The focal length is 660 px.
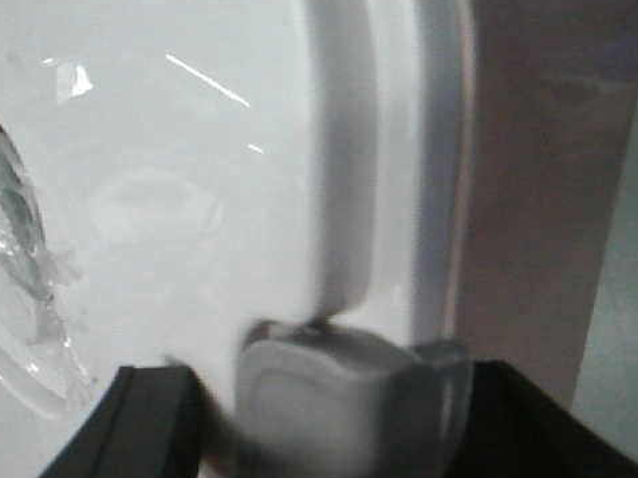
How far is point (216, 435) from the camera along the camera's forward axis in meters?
0.110

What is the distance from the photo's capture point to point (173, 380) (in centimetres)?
10.3

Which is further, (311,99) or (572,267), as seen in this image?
(572,267)

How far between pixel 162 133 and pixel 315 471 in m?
0.055

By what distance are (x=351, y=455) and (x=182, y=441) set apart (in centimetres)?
2.5

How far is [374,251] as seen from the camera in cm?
9.0

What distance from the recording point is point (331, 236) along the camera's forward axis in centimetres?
8.8

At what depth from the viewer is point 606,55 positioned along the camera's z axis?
10.0 cm

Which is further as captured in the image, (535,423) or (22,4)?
(22,4)

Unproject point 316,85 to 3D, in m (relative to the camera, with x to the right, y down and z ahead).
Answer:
(0.000, -0.019, 0.080)

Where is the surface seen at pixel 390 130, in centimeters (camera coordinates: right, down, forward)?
(0.9, -1.4, 8.2)

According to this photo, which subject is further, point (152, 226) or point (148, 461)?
point (152, 226)

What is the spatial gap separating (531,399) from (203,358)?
5.1 centimetres

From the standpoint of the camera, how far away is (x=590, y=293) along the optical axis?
0.409 ft

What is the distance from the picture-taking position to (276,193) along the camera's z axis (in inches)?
3.53

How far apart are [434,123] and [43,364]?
131 millimetres

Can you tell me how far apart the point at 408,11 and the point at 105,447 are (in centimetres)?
6.6

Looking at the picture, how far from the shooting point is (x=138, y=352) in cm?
12.3

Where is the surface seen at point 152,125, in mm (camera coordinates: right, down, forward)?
(-26, -18, 104)

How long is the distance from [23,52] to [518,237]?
9.5 cm

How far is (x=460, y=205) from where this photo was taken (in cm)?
8.8
